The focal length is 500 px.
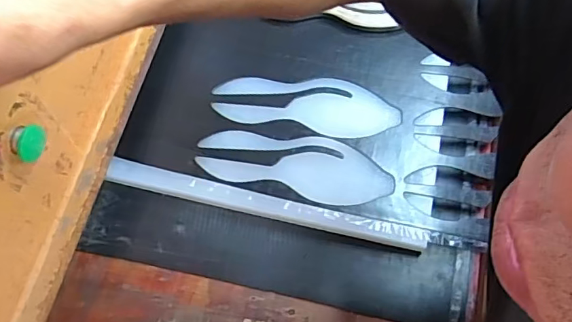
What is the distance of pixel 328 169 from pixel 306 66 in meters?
0.174

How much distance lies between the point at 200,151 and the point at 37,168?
22.7cm

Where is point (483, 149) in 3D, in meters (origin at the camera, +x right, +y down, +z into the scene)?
(0.301, -0.018, 0.757)

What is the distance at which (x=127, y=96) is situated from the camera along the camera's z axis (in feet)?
2.220

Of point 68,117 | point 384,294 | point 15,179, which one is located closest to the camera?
point 15,179

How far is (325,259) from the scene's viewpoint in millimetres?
692

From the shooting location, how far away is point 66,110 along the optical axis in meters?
0.590

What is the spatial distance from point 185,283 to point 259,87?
30.7 cm

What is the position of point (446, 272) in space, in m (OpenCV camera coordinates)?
(0.221, 0.153, 0.683)

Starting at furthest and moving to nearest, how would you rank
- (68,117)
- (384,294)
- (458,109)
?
(458,109) > (384,294) > (68,117)

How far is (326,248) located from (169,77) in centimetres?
34.2

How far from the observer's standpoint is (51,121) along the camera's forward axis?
0.558 metres

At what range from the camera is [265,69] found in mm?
762

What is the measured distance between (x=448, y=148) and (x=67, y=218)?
54.5 cm

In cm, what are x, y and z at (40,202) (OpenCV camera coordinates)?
(-28.0, 4.8, 56.5)

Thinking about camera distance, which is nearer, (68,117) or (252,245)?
(68,117)

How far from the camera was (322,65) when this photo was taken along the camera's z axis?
77.4 cm

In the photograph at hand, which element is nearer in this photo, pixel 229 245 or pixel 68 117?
pixel 68 117

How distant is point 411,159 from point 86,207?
1.453 feet

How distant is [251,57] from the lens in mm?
761

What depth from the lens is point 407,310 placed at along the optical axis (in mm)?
665

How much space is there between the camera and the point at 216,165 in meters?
0.709

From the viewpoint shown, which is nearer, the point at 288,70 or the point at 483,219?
the point at 483,219
